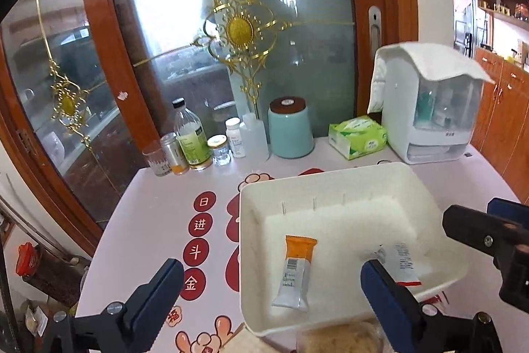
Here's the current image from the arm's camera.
required jaw opening for the teal canister: 10.1 centimeters
d(the teal canister at (290,130), the green packet at (357,137)): 16.4 centimeters
nearest to cam (the green packet at (357,137)|the white tray): the white tray
